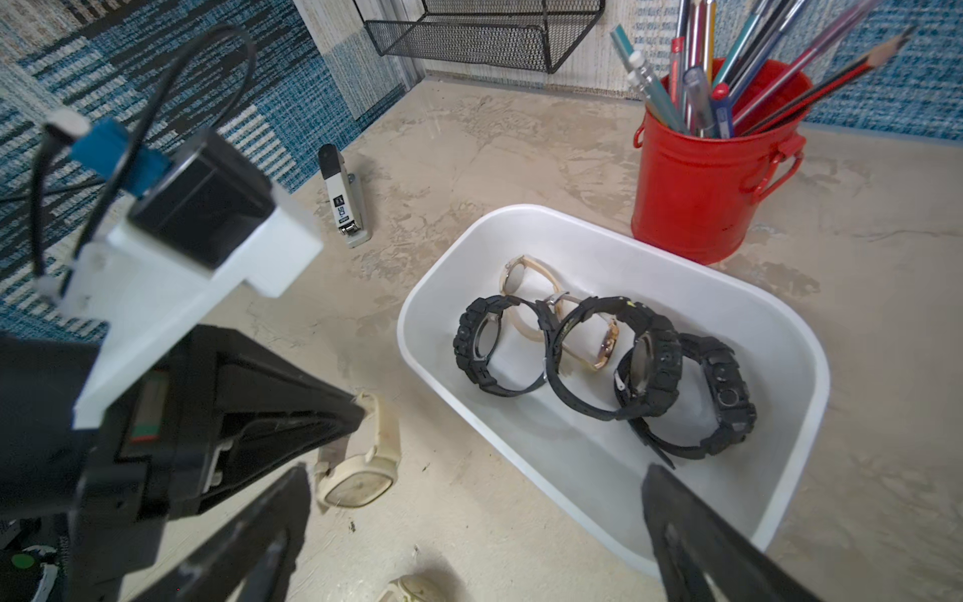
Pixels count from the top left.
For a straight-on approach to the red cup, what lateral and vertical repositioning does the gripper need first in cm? 15.7 centimetres to the right; 5.2 centimetres up.
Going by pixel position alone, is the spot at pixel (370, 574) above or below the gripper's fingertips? Below.
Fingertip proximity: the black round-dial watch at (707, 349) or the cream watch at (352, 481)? The cream watch.
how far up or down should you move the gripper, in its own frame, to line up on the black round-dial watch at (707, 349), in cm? 3.5 centimetres down.
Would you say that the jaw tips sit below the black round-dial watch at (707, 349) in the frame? Yes.
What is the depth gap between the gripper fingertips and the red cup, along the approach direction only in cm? 18.5 centimetres.
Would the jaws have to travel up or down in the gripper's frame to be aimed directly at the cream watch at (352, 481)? Down.
